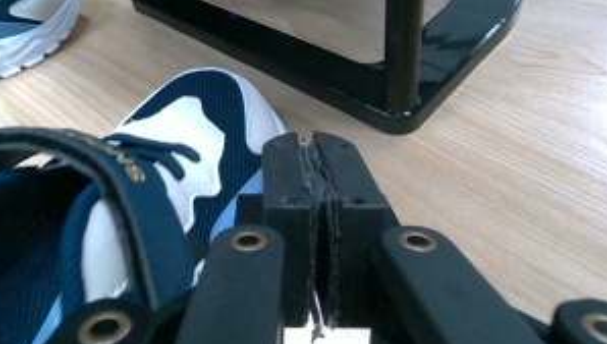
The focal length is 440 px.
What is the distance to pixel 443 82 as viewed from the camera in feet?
0.785

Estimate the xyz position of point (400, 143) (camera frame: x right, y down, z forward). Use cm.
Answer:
(4.9, -1.5, 23.1)

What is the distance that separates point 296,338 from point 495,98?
0.164 meters

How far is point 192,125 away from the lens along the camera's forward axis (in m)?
0.179

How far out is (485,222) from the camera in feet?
0.648

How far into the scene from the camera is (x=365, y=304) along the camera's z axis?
79 millimetres

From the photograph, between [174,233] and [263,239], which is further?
[174,233]

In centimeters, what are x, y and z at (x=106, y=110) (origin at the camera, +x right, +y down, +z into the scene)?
(-12.8, -4.0, 27.5)

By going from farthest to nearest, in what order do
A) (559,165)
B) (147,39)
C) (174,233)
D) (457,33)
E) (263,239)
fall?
(147,39), (457,33), (559,165), (174,233), (263,239)

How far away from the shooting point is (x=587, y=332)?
0.057 m

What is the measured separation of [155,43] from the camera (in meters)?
0.319

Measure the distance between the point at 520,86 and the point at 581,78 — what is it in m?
0.031

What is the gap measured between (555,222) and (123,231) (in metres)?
0.173

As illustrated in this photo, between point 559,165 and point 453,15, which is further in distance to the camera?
point 453,15

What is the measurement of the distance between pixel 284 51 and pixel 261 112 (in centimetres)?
9.3

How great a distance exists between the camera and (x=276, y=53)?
0.273 m

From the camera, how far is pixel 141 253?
0.094 meters

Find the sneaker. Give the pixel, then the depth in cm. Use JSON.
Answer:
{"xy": [184, 135], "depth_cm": 17.3}
